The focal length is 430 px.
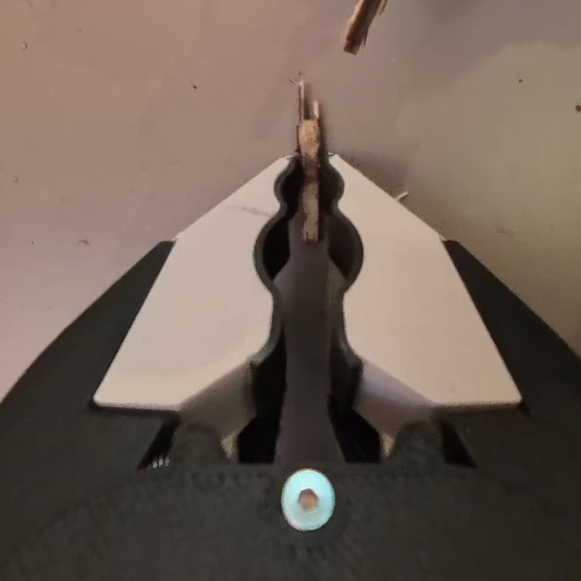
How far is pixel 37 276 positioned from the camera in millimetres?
154

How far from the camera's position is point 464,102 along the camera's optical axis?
14.4cm

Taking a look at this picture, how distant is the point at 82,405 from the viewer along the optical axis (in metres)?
0.070

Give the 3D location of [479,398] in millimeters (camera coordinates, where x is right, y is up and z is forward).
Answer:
(29, -15, 67)

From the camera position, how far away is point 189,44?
14.6 cm

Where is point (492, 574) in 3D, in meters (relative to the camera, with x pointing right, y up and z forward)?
(0.021, -0.028, 0.050)

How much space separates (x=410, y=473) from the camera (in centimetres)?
5.6

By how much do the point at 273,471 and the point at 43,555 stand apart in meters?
0.025

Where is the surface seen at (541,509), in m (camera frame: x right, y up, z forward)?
(0.029, -0.023, 0.053)

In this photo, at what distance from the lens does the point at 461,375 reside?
0.070m

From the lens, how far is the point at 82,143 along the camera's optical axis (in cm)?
15.0

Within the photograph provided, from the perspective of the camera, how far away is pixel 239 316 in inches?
3.16

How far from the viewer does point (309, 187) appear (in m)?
0.143
